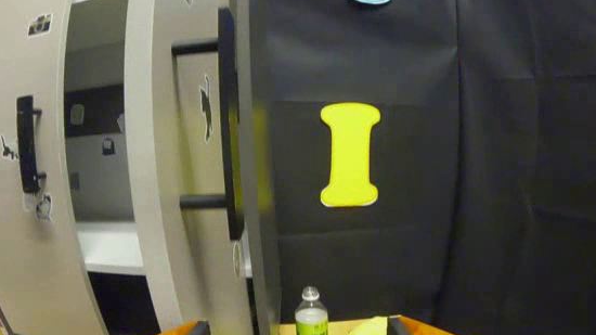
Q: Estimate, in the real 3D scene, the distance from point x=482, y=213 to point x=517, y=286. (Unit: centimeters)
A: 23.8 centimeters
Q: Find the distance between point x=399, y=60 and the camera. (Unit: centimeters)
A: 77.5 centimeters
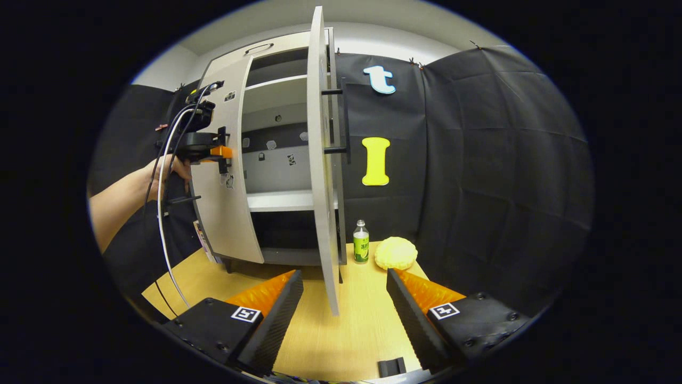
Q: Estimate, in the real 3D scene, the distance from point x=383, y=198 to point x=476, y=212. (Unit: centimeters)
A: 47.7 centimeters
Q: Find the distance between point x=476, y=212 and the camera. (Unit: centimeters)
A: 60.4 centimeters
